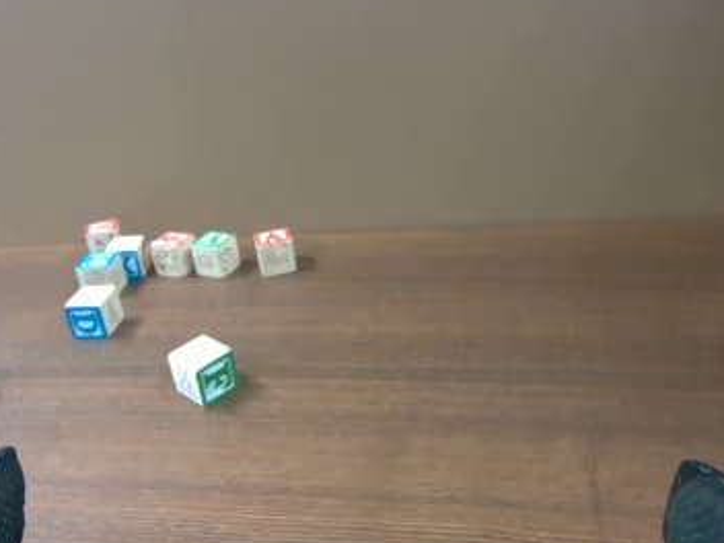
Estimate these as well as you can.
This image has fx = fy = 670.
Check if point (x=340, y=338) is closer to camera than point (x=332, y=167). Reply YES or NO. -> YES.
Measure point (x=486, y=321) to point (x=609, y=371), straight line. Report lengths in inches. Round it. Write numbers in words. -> Four inches.
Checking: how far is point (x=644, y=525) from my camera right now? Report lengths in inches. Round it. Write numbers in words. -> Thirteen inches.
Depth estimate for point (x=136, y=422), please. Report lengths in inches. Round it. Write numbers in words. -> Sixteen inches.
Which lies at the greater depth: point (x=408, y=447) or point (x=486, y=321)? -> Point (x=486, y=321).
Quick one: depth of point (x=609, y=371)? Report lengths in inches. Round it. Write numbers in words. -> Seventeen inches.
